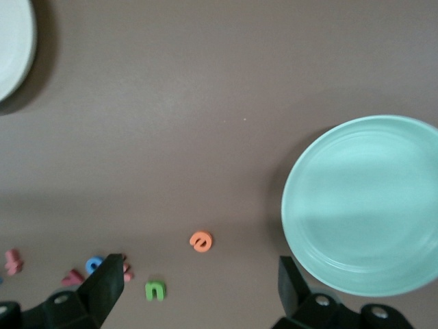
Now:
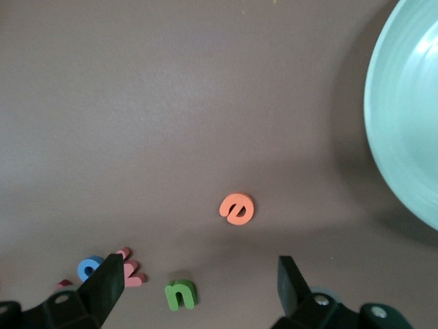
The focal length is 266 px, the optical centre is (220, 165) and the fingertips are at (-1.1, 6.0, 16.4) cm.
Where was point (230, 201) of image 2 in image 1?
[197, 236]
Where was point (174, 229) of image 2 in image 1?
[157, 247]
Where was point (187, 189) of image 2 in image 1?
[170, 222]
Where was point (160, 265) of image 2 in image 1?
[144, 268]
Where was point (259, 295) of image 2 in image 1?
[207, 297]
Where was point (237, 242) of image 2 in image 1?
[198, 262]
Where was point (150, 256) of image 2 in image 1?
[138, 261]
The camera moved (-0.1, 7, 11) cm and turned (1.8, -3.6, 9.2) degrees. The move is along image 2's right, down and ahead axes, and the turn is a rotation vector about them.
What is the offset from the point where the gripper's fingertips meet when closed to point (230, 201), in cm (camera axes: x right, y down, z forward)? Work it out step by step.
Match in image 1: (197, 236)
Lens distortion: small
Corrected for the turn = (197, 236) rotated by (-1.8, 3.6, -9.2) degrees = (226, 246)
Parallax in y = 246 - 201 = 45 px
Pixels from centre = 246 - 165 = 81 px
Depth = (focal length * move down - pixels from centre * move ahead) / parallax = (266 * 7 - 81 * 11) / 45 = (1862 - 891) / 45 = 971 / 45 = 21.6 cm
Right of the camera = (x - centre x) * depth / focal length = (230 - 220) * 21.6 / 266 = 0.8 cm
Down from the camera = (y - centre y) * depth / focal length = (201 - 165) * 21.6 / 266 = 2.9 cm
Offset = (right, down, depth) - fingertips = (0.8, 2.9, 21.6) - (-1.1, 6.0, 16.4) = (1.9, -3.1, 5.2) cm
Between the fingers? no
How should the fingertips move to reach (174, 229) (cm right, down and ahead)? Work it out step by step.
Match in image 1: (157, 247)
Lens distortion: small
Corrected for the turn = (157, 247) rotated by (-1.8, 3.6, -9.2) degrees = (188, 263)
Parallax in y = 263 - 229 = 34 px
Pixels from centre = 263 - 165 = 98 px
Depth = (focal length * move down - pixels from centre * move ahead) / parallax = (266 * 7 - 98 * 11) / 34 = (1862 - 1078) / 34 = 784 / 34 = 23.1 cm
Right of the camera = (x - centre x) * depth / focal length = (174 - 220) * 23.1 / 266 = -4.0 cm
Down from the camera = (y - centre y) * depth / focal length = (229 - 165) * 23.1 / 266 = 5.6 cm
Offset = (right, down, depth) - fingertips = (-4.0, 5.6, 23.1) - (-1.1, 6.0, 16.4) = (-2.9, -0.4, 6.7) cm
Between the fingers? no
